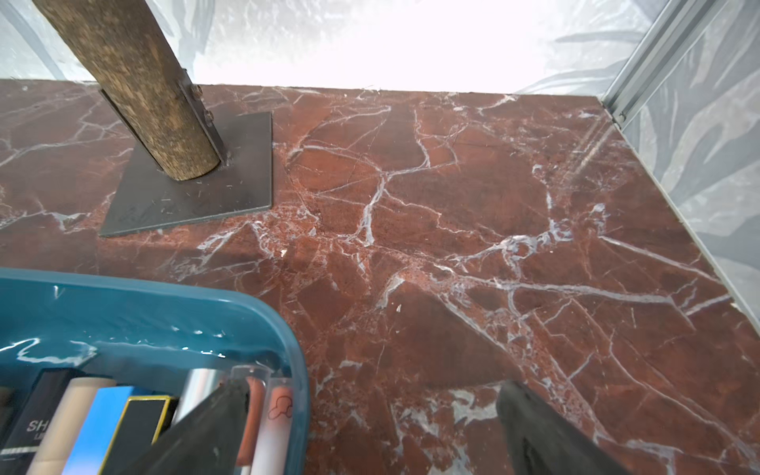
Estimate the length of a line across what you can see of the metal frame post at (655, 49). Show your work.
Real size ≈ 4.6 cm
Edges: (642, 39), (674, 65)
Size in the image = √((674 - 642)² + (65 - 39)²) = 41 px
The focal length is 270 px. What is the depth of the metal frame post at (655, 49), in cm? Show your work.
Distance from the camera = focal length × real size / size in the image = 270 × 4.6 / 41 = 30.3 cm
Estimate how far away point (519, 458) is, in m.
0.083
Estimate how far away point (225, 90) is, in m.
0.355
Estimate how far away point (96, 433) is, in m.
0.138
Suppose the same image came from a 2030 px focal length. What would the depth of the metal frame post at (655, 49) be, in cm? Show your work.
Distance from the camera = focal length × real size / size in the image = 2030 × 4.6 / 41 = 227.8 cm
